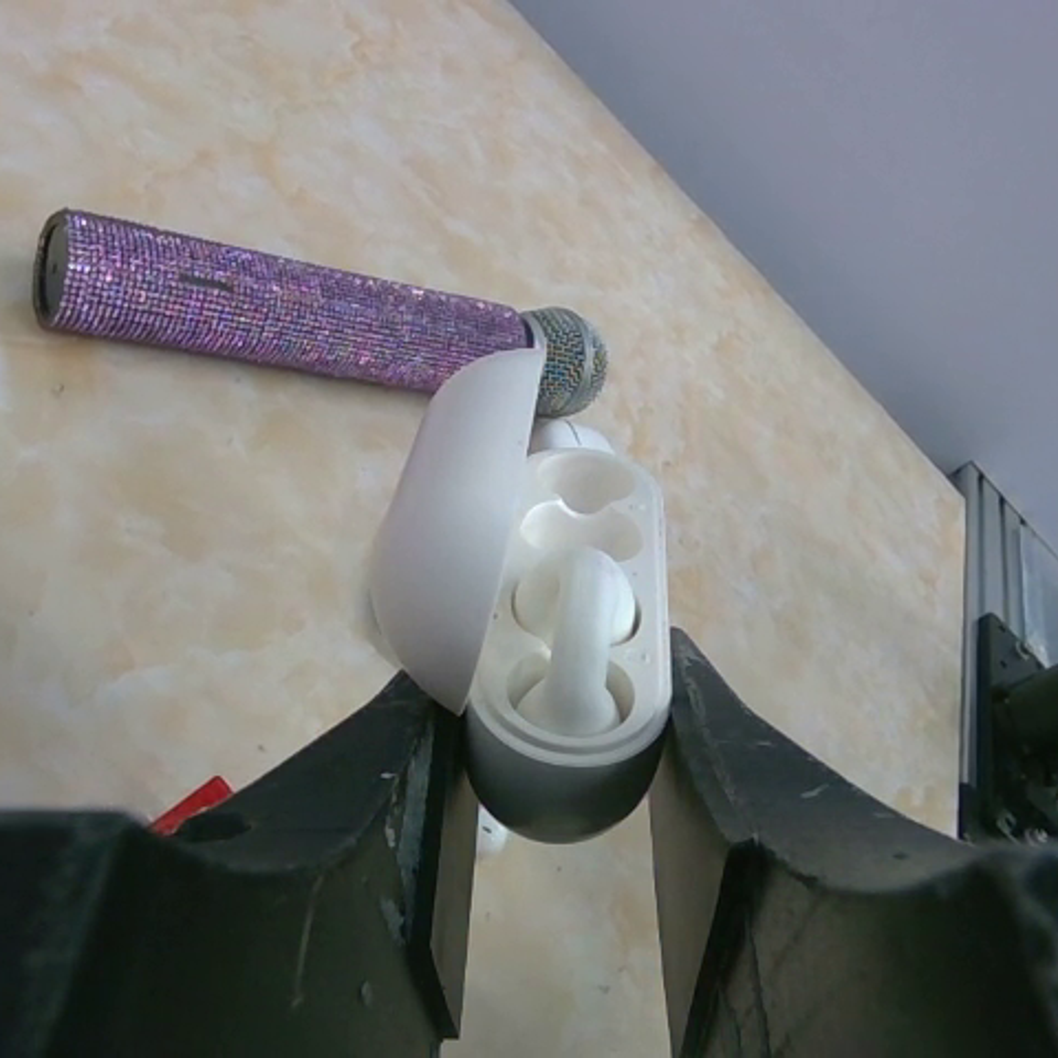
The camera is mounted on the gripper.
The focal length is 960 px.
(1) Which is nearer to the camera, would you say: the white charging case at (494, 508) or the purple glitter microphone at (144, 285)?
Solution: The white charging case
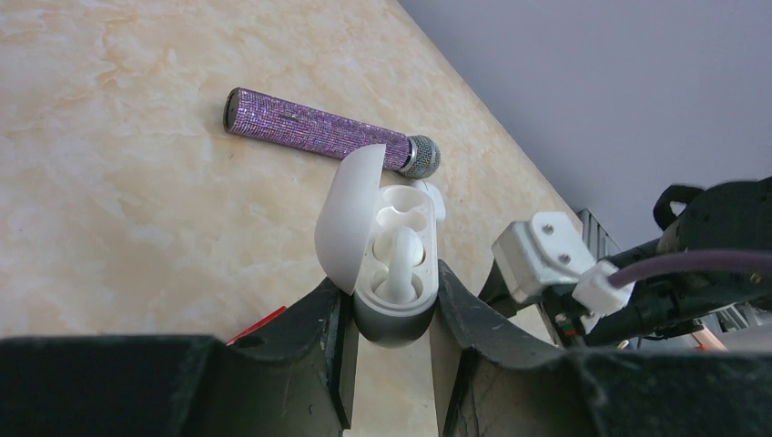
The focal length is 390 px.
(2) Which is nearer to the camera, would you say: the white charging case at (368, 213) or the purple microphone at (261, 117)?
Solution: The white charging case
